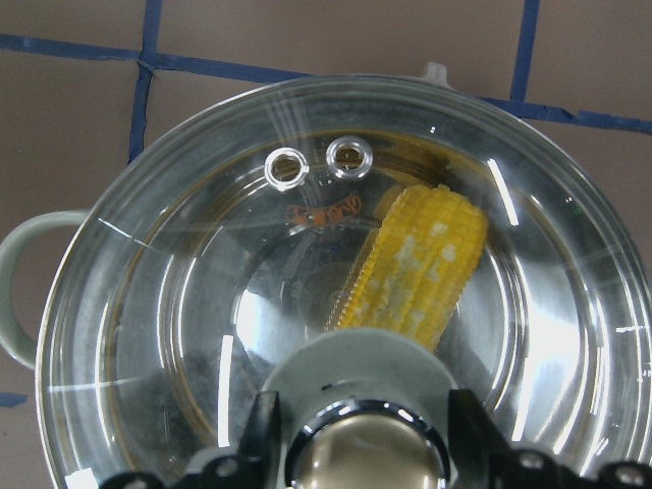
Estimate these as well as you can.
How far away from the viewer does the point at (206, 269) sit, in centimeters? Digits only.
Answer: 25.8
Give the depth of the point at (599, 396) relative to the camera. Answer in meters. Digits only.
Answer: 0.200
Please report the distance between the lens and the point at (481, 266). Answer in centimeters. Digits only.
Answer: 26.3
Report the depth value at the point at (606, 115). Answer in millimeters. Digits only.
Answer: 311
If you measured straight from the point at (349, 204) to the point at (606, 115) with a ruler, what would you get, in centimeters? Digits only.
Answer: 18.7
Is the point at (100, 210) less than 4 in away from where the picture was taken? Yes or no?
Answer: No
